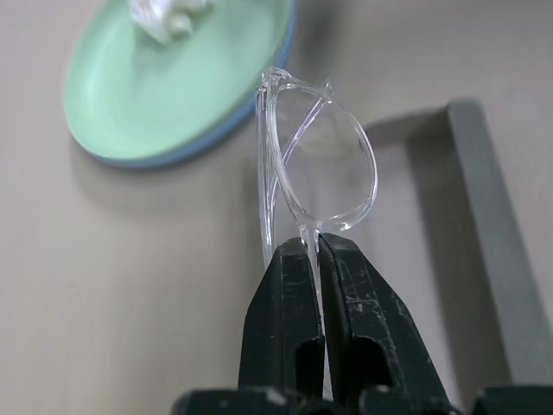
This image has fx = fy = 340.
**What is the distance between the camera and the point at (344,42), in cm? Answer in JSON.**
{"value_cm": 20}

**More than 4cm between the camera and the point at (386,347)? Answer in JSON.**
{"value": true}

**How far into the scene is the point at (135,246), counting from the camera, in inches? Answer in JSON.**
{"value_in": 8}

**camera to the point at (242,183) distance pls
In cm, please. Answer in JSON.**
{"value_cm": 20}

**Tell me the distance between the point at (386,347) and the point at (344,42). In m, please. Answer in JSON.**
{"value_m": 0.19}

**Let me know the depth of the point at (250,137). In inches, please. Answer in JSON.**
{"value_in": 8}

